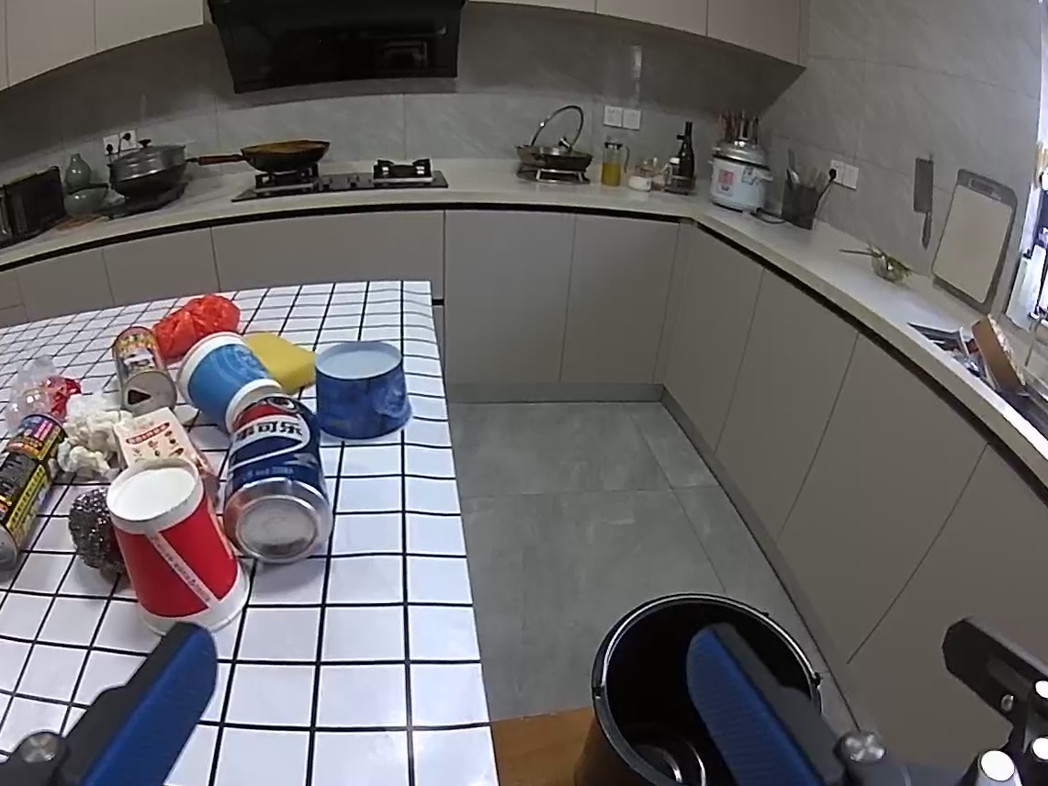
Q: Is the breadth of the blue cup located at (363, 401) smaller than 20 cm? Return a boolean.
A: true
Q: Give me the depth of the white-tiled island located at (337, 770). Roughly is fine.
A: ~22 cm
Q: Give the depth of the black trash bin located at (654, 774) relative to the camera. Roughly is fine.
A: ~39 cm
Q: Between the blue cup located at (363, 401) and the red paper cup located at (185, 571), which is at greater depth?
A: the blue cup
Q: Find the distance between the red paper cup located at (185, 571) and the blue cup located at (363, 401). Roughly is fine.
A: ~20 cm
